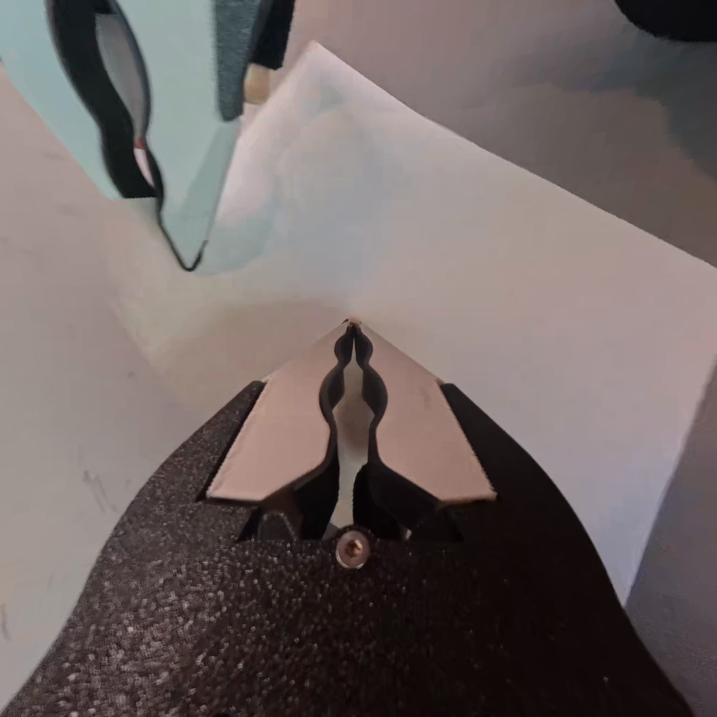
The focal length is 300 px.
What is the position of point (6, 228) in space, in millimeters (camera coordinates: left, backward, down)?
(186, -159, -69)

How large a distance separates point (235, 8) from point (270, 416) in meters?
0.102

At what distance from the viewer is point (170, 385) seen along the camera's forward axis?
5.80 inches

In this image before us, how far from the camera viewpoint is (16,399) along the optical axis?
0.143m

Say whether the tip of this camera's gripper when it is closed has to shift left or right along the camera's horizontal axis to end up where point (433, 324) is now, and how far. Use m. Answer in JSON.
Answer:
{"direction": "right", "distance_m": 0.039}

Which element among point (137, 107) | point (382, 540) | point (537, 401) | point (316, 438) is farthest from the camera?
point (537, 401)

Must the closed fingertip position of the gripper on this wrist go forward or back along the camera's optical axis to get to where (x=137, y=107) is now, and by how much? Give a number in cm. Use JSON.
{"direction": "back", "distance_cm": 4.1}

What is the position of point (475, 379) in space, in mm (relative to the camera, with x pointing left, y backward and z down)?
(-60, -153, 11)

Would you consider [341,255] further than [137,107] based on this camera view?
Yes

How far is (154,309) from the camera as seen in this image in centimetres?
15.4

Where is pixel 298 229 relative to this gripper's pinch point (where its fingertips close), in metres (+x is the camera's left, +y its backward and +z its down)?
(0.033, -0.012, -0.056)

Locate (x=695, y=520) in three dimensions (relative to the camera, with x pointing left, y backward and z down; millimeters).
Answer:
(-160, -143, 77)

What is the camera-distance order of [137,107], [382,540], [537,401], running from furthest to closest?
[537,401]
[137,107]
[382,540]

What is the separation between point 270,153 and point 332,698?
0.706ft

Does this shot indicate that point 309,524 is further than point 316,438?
Yes

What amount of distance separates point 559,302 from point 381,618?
0.563 feet

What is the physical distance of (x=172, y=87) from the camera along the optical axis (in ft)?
0.279

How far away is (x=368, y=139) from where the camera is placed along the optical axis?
17.7 centimetres

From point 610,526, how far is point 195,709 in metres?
0.177

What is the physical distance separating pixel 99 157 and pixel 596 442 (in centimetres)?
23.4

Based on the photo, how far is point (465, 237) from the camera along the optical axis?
167mm

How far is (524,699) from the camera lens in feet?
0.124

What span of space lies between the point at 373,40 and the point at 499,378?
0.223 m

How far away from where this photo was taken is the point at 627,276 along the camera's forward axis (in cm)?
16.6

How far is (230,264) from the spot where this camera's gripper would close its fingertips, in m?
0.077

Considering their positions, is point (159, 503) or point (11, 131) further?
point (11, 131)

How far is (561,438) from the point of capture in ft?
0.488
